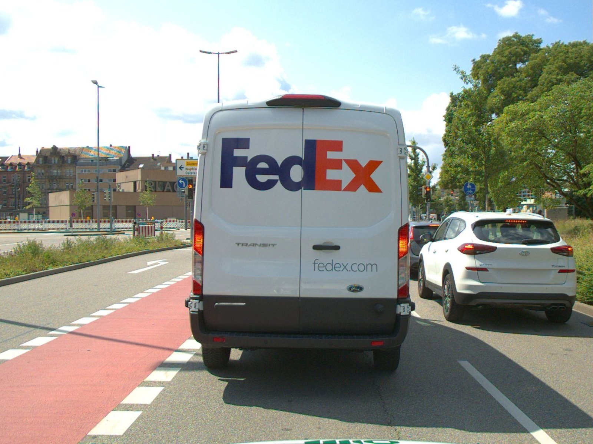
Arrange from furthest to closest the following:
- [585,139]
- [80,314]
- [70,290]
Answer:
[585,139] > [70,290] > [80,314]

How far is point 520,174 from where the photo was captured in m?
29.6

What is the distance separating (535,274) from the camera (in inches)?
330

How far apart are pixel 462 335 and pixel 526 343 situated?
885 mm

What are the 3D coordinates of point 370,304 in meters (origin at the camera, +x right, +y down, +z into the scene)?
(0.63, 0.68, 5.13)

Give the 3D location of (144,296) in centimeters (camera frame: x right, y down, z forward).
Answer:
(-288, 134, 1149)

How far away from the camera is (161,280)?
47.3 feet

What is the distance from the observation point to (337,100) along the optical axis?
17.2 feet

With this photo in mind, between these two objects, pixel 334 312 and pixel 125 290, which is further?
pixel 125 290

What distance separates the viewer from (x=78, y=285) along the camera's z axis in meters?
13.1

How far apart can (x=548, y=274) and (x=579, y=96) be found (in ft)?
78.4

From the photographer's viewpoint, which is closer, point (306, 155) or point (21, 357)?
point (306, 155)

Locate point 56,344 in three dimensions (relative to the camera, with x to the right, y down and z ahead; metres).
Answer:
(-2.86, 1.39, 7.27)

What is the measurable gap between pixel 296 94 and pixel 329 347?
6.90ft

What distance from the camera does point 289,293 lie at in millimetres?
5129

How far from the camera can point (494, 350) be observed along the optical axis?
713cm

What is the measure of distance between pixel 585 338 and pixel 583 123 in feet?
78.0

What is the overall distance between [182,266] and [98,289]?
229 inches

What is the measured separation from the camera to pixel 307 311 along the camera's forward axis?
200 inches

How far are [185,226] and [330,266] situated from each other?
66.4 metres

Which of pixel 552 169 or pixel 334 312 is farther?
pixel 552 169

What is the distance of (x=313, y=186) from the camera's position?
5194 mm

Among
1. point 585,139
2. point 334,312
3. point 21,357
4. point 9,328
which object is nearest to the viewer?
point 334,312
